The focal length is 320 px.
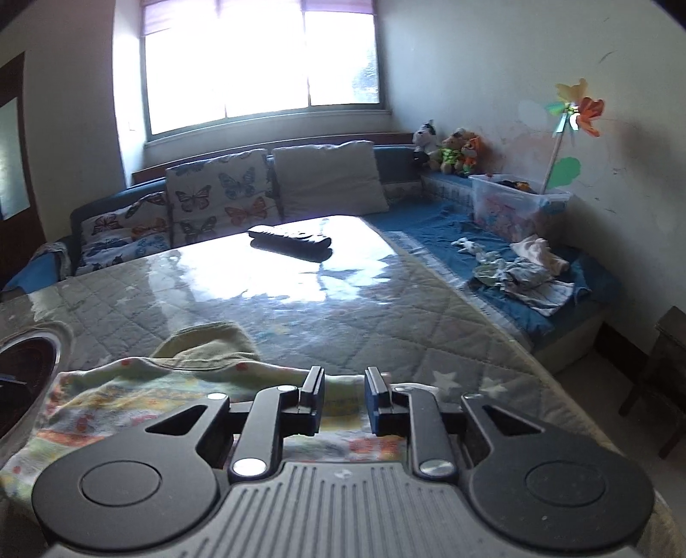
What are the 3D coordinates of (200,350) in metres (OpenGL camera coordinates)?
(-0.117, -0.044, -0.240)

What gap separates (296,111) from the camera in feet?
7.56

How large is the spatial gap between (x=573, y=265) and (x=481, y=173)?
3.007 ft

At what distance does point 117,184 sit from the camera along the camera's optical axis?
154.7cm

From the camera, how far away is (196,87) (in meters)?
2.00

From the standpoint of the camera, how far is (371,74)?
236.6 cm

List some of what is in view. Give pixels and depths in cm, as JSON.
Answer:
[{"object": "black remote", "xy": [291, 237], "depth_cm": 46.9}, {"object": "plastic box", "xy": [514, 206], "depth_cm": 113.3}]

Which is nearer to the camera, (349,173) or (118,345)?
(118,345)

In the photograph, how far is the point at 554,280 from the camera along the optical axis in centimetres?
88.2

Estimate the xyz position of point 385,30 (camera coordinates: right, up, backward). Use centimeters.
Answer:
(37.2, 231.1, -202.5)

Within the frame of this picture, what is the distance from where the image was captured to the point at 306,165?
1679 mm

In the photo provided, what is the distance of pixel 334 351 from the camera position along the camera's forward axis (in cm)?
26.1

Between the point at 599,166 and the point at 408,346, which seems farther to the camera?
the point at 599,166

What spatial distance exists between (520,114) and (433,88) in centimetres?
84.0

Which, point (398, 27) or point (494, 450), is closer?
point (494, 450)

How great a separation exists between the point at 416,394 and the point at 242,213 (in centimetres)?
169.2

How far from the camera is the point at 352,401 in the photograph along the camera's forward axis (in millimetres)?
190

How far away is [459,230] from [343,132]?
1.61 m
